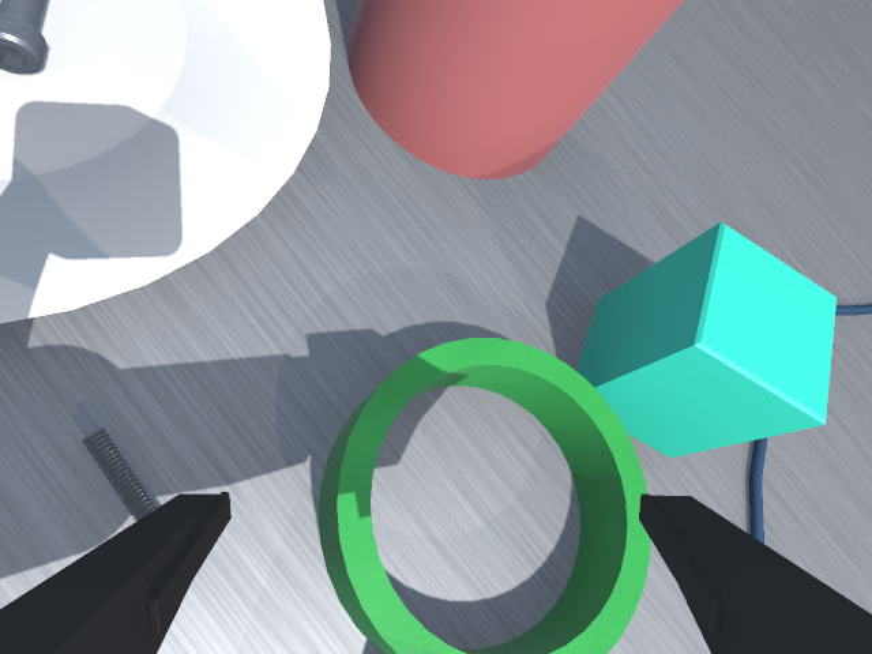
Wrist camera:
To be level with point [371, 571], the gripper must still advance 3 cm.
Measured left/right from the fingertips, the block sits 7 cm to the right.
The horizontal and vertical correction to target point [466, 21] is 1 cm to the right and 10 cm up.
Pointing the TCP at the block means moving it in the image up.
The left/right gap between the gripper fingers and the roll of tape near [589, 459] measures 5 cm to the right.
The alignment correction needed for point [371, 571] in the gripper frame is 2 cm to the left and 3 cm down.
